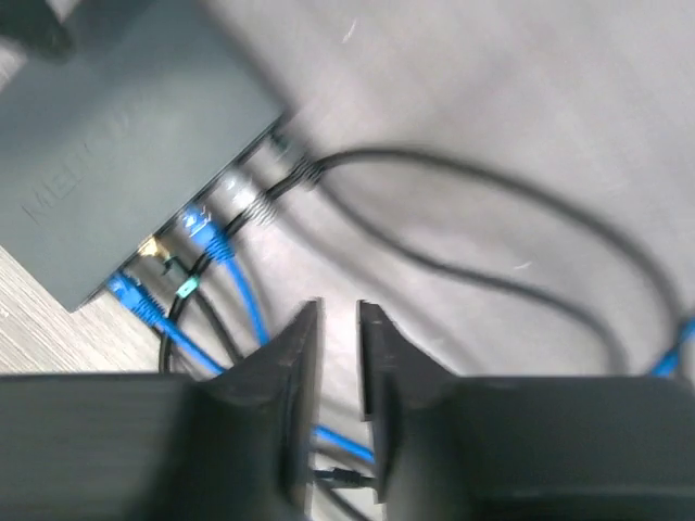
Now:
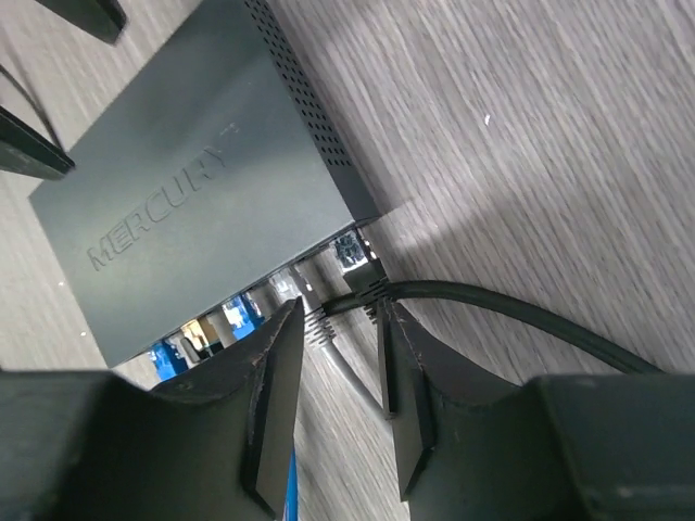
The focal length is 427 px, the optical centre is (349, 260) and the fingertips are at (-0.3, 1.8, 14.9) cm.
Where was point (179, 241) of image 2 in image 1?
[128, 169]
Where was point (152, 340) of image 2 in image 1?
[109, 272]
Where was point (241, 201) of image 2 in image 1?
[183, 118]
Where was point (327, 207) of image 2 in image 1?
[256, 108]
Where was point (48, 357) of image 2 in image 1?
out of view
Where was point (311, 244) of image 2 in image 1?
[248, 142]
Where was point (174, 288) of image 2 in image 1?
[129, 212]
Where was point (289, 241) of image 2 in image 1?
[231, 141]
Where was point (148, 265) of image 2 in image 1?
[97, 199]
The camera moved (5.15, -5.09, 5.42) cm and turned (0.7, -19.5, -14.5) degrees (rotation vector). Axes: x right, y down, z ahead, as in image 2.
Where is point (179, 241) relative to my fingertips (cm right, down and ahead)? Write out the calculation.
In image 1: (128, 169)
Lens distortion: small
Without the rotation = (128, 169) rotated by (-0.7, 19.5, 14.5) degrees = (314, 153)
Shift in x = 314 - 179 = 135 px
Pixels from centre = 314 - 349 = -35 px
Depth = (focal length × move right - pixels from centre × move ahead) / shift = (427 × 5.15 - (-35) × 5.42) / 135 = (2199.05 - (-189.7)) / 135 = 2388.75 / 135 = 17.7 cm
Right of the camera = (x - centre x) × depth / focal length = (179 - 349) × 17.7 / 427 = -7.0 cm
Down from the camera = (y - centre y) × depth / focal length = (241 - 260) × 17.7 / 427 = -0.8 cm
From the fingertips = (right, down, depth) - fingertips = (-7.0, -0.8, 17.7) - (-0.3, 1.8, 14.9) = (-6.7, -2.6, 2.8) cm
Between the fingers? no
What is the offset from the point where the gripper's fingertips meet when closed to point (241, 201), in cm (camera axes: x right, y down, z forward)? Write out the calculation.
In image 1: (183, 118)
Lens distortion: small
Without the rotation = (183, 118) rotated by (-0.7, 19.5, 14.5) degrees = (372, 114)
Shift in x = 372 - 241 = 131 px
Pixels from centre = 372 - 349 = 23 px
Depth = (focal length × move right - pixels from centre × move ahead) / shift = (427 × 5.15 - 23 × 5.42) / 131 = (2199.05 - 124.66) / 131 = 2074.39 / 131 = 15.8 cm
Right of the camera = (x - centre x) × depth / focal length = (241 - 349) × 15.8 / 427 = -4.0 cm
Down from the camera = (y - centre y) × depth / focal length = (201 - 260) × 15.8 / 427 = -2.2 cm
From the fingertips = (right, down, depth) - fingertips = (-4.0, -2.2, 15.8) - (-0.3, 1.8, 14.9) = (-3.7, -4.0, 0.9) cm
Between the fingers? no
